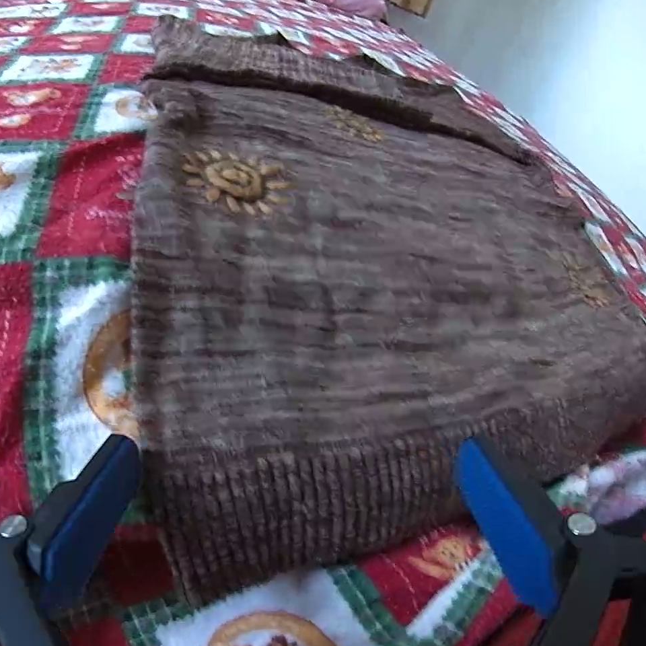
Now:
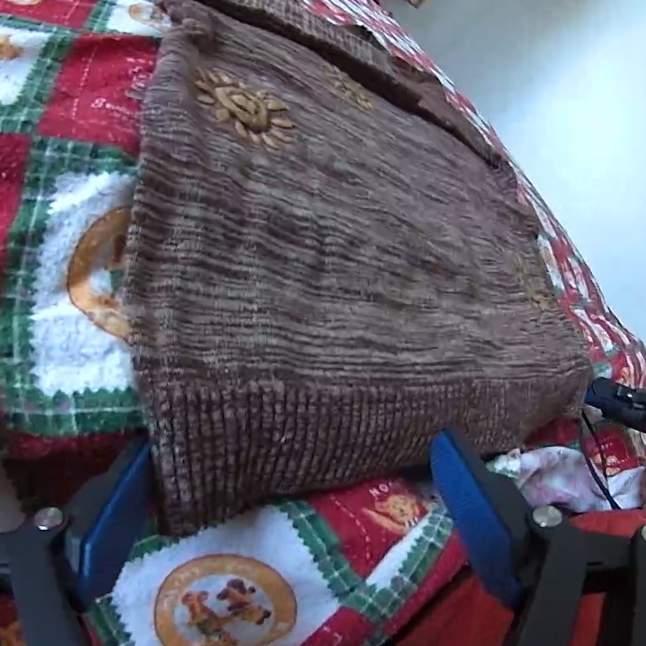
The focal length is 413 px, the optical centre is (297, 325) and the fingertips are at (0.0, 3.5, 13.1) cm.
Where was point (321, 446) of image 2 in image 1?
[352, 510]
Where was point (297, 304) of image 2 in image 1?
[310, 371]
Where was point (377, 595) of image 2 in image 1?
[417, 645]
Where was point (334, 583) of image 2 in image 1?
[377, 634]
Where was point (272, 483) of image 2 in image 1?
[307, 552]
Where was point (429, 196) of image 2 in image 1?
[454, 218]
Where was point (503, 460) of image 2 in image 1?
[570, 481]
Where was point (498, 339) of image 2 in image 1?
[550, 354]
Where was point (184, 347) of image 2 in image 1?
[190, 437]
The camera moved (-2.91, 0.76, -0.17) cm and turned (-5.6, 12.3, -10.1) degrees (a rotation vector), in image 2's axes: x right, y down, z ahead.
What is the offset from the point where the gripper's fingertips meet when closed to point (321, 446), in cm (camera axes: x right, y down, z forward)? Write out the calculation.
Same point in image 1: (352, 510)
Lens distortion: noticeable, but triangulation still works here
With the camera's turn undone = (352, 510) rotated by (5.6, -12.3, 10.1) degrees = (234, 463)
Disparity in x = 234 - 321 = -87 px
Pixels from centre = 234 - 297 = -63 px
Depth = (focal length × move right - pixels from centre × move ahead) / disparity = (413 × (-2.91) - (-63) × (-0.17)) / (-87) = (-1201.83 - 10.71) / (-87) = -1212.54 / (-87) = 13.9 cm
Right of the camera = (x - centre x) × depth / focal length = (321 - 297) × 13.9 / 413 = 0.8 cm
Down from the camera = (y - centre y) × depth / focal length = (446 - 325) × 13.9 / 413 = 4.1 cm
Offset = (right, down, depth) - fingertips = (0.8, 4.1, 13.9) - (0.0, 3.5, 13.1) = (0.8, 0.6, 0.8) cm
Is that point where the fingertips would close? maybe
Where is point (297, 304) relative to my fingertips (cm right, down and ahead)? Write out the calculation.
Same point in image 1: (310, 371)
Lens distortion: small
With the camera's turn undone = (310, 371) rotated by (5.6, -12.3, 10.1) degrees = (216, 325)
Disparity in x = 216 - 297 = -81 px
Pixels from centre = 216 - 297 = -81 px
Depth = (focal length × move right - pixels from centre × move ahead) / disparity = (413 × (-2.91) - (-81) × (-0.17)) / (-81) = (-1201.83 - 13.77) / (-81) = -1215.6 / (-81) = 15.0 cm
Right of the camera = (x - centre x) × depth / focal length = (297 - 297) × 15.0 / 413 = 0.0 cm
Down from the camera = (y - centre y) × depth / focal length = (304 - 325) × 15.0 / 413 = -0.8 cm
Offset = (right, down, depth) - fingertips = (0.0, -0.8, 15.0) - (0.0, 3.5, 13.1) = (0.0, -4.3, 1.9) cm
Is that point where the fingertips would close? no
